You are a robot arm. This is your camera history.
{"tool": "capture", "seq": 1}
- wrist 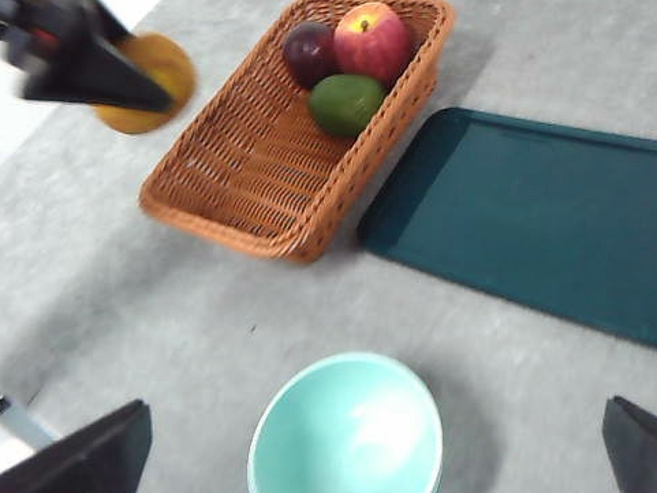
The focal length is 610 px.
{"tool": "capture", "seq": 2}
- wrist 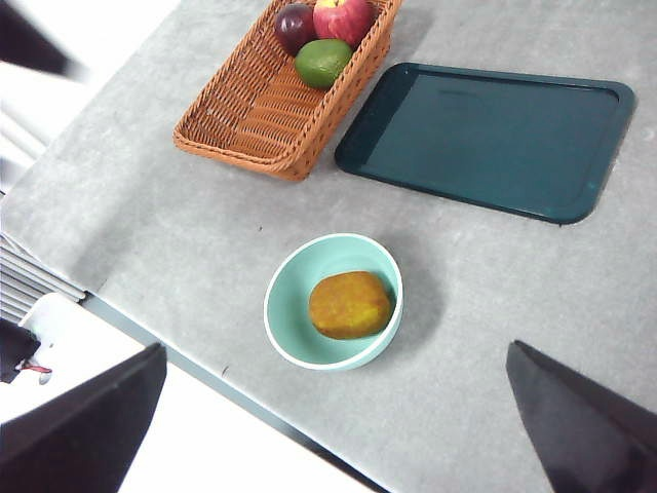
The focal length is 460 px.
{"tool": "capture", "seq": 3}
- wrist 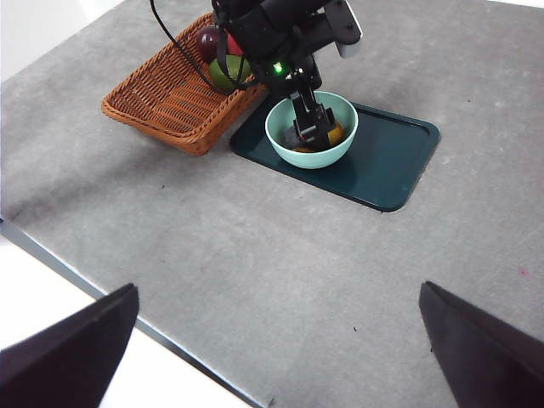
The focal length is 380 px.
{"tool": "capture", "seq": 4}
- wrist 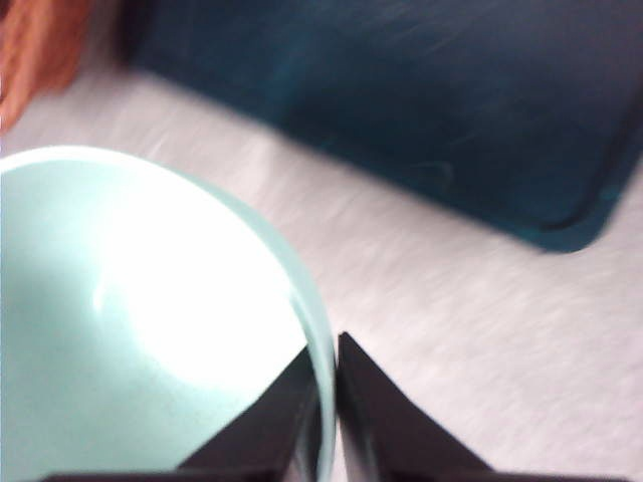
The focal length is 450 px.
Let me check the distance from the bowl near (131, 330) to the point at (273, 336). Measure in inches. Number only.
2
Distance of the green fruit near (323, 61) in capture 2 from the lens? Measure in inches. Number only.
21
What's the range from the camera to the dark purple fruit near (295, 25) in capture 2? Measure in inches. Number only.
23
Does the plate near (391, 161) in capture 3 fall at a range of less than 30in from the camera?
yep
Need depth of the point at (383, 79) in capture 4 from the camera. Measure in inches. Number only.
9
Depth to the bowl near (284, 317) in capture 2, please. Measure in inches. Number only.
16
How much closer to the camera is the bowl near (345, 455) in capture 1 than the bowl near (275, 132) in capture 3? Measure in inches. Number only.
4
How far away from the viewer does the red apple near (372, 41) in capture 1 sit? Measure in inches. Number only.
21
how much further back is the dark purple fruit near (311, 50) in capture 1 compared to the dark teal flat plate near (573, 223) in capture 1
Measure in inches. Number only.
6
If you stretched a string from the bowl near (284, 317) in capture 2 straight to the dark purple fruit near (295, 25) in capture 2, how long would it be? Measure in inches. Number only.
15
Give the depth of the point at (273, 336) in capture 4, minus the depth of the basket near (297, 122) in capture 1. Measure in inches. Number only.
-18
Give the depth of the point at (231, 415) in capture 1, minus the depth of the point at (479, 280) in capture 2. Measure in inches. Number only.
3
